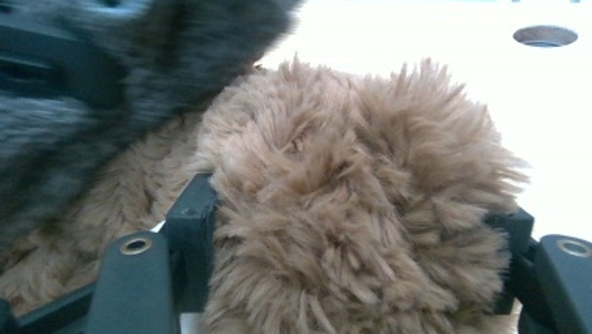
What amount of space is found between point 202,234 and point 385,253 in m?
0.038

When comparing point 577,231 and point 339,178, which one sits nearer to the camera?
point 339,178

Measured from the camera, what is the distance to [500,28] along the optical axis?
1.080ft

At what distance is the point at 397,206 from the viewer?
2.90 inches

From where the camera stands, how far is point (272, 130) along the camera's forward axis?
3.26 inches

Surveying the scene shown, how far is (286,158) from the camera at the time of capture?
0.078 meters

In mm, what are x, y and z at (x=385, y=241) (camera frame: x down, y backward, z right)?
(15, -70, 18)

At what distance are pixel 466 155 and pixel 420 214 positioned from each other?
0.017 m

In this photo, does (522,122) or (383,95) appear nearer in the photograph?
(383,95)

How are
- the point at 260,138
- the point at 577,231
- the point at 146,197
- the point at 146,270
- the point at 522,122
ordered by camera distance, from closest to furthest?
the point at 146,270 → the point at 260,138 → the point at 146,197 → the point at 577,231 → the point at 522,122

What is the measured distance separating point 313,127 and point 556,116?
22.3 cm

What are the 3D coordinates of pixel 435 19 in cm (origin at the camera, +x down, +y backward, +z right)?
(-16.7, -37.6, 15.7)

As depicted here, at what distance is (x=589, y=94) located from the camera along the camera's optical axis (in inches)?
9.12

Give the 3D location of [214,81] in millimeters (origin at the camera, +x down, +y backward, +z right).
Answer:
(-30, -118, -28)

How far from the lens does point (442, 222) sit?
0.071 meters

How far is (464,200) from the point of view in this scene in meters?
0.073

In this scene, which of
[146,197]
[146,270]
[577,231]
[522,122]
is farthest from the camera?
[522,122]

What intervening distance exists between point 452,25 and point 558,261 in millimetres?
359

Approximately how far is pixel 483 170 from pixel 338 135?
33 mm

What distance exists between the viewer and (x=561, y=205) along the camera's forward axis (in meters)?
0.173

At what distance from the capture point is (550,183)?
0.183 meters

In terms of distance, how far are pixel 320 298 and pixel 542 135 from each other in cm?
21.5
